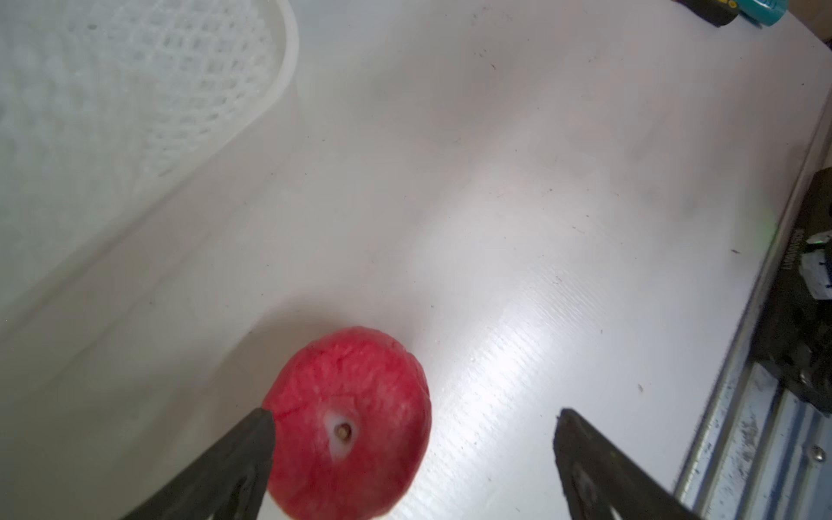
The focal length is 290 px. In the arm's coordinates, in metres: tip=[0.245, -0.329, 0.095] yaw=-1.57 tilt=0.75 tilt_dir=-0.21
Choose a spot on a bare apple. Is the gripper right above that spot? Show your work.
Bare apple: pixel (350, 419)
Spot straight below the gripper: (404, 406)
Error right in the picture ~ -0.021 m
Error up in the picture ~ -0.004 m
Picture right, in the arm's axes = (cos(yaw), sin(yaw)) = (cos(-1.57), sin(-1.57)) = (0.001, -1.000)
Picture up, in the arm's axes = (-sin(yaw), cos(yaw)) = (1.000, 0.001)
Move = error right * picture right + error up * picture up = -0.021 * (0.001, -1.000) + (-0.004) * (1.000, 0.001) = (-0.004, 0.021) m
Goal = tip + move = (0.245, -0.329) + (-0.004, 0.021) = (0.241, -0.308) m
Distance to move = sqrt((-0.004)**2 + 0.021**2) = 0.021 m
Lined up (within 0.02 m)? 0.021 >= 0.02, so no
